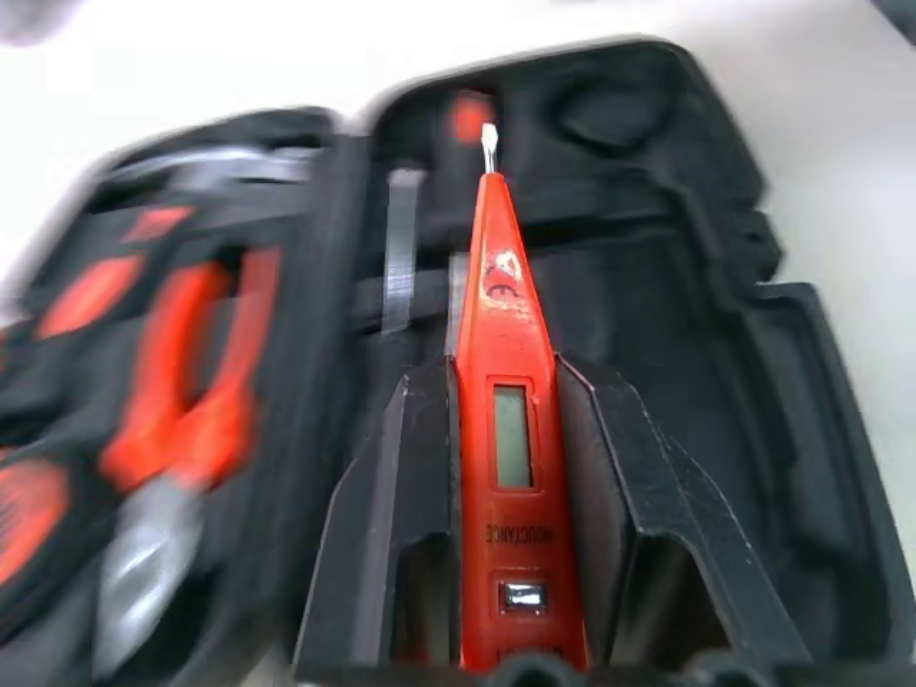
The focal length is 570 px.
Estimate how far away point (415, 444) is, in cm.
7.0
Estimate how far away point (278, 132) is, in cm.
26.3
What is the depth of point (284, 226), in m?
0.223
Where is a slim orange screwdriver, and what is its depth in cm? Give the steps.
Location: (504, 430)
Edge pixels: (458, 398), (556, 396)
Size in the image = √((556 − 458)² + (398 − 396)²) = 98 px
Physical size ≈ 1.5 cm
Distance from the camera = focal length × physical size ÷ size in the image = 570 × 1.5 ÷ 98 = 8.7 cm
